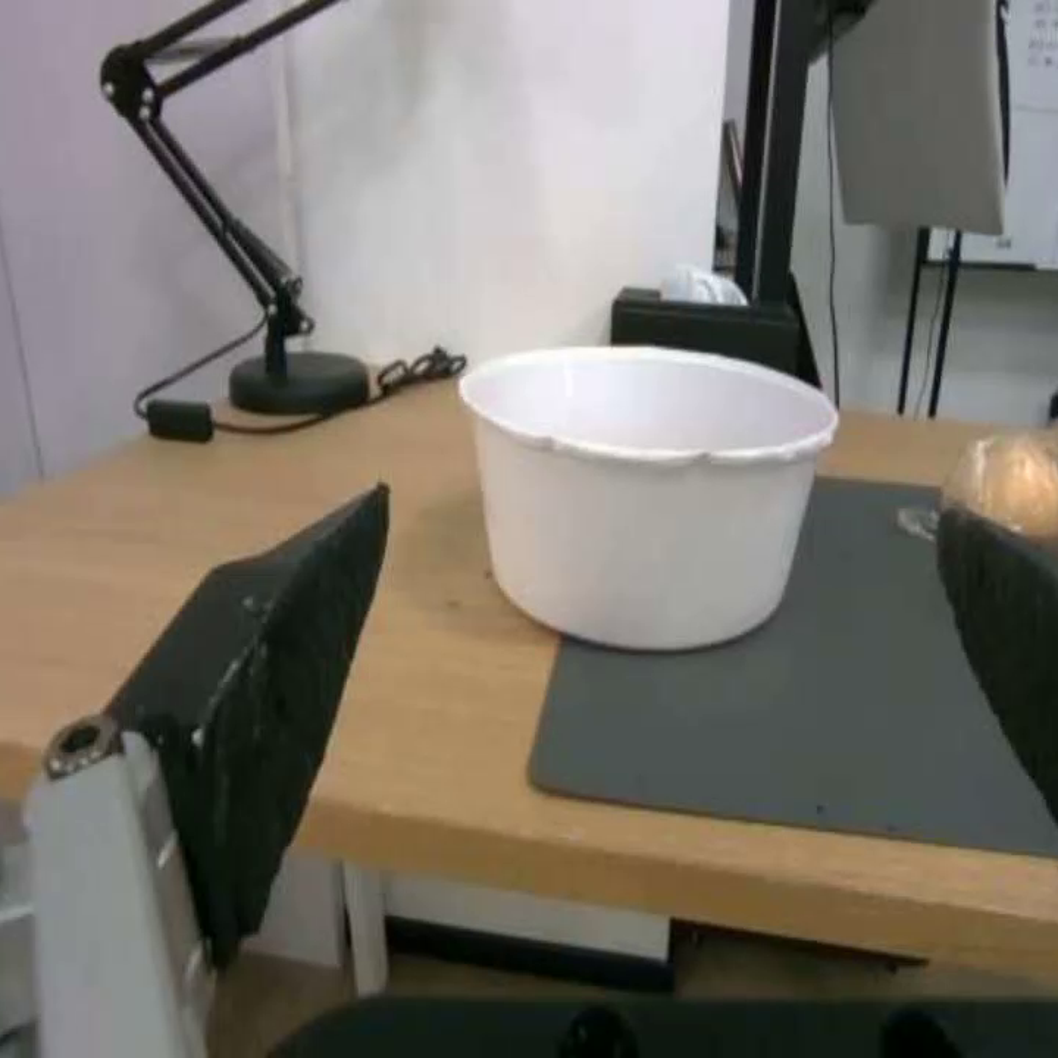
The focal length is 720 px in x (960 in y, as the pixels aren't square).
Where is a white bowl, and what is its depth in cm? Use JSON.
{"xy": [647, 475], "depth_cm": 36.4}
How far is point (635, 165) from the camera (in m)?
0.84
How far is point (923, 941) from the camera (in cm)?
29.3
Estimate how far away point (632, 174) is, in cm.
84.5
